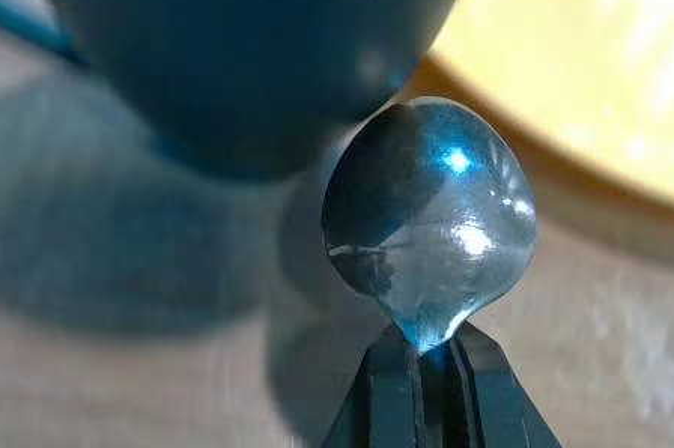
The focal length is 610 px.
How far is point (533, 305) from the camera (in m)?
0.15
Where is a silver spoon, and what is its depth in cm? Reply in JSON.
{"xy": [432, 224], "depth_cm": 10.4}
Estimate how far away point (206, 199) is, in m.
0.15
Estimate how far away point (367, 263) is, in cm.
10.7
